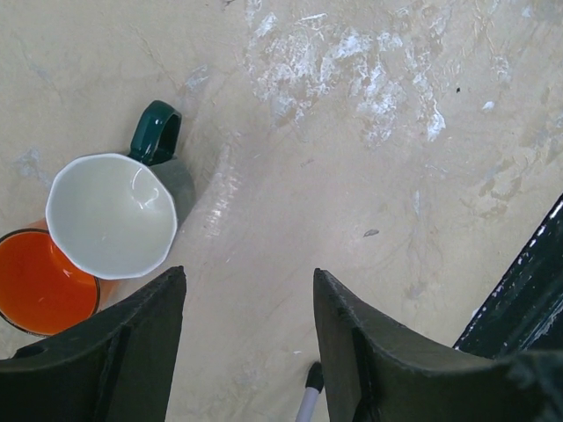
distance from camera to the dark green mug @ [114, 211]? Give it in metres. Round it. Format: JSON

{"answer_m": 0.26}

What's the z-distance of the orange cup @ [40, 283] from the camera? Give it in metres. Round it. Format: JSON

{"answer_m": 0.32}

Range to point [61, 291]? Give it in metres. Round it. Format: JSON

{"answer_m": 0.33}

